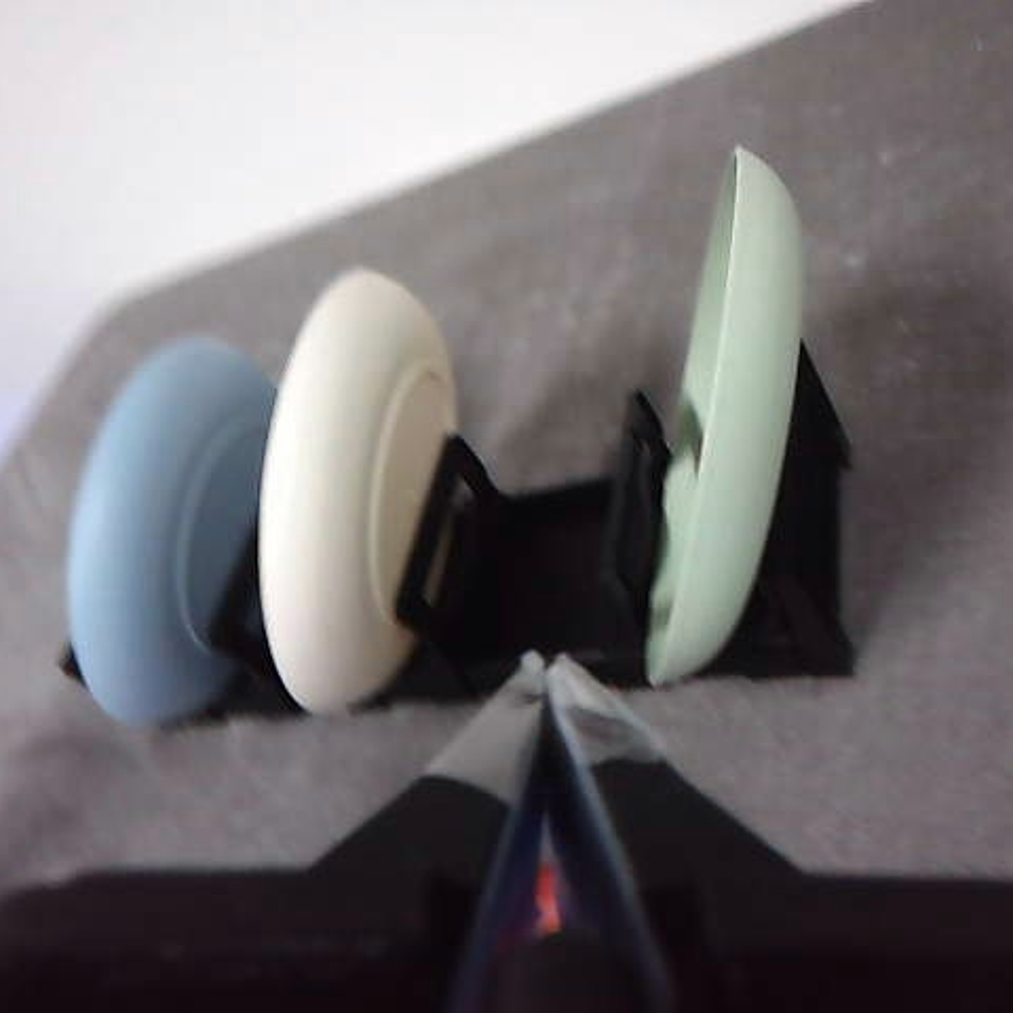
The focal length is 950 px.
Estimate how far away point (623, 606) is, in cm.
38.5
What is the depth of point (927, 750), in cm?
34.6
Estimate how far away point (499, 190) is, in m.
0.765
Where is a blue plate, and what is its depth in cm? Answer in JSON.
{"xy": [167, 497], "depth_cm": 43.4}
